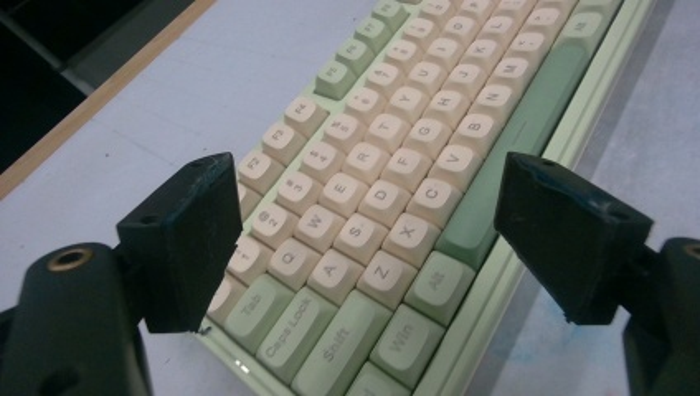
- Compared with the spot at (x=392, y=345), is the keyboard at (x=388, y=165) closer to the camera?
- no
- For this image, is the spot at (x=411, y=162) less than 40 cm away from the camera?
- yes
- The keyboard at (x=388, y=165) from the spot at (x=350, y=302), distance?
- Straight line: 61 mm.
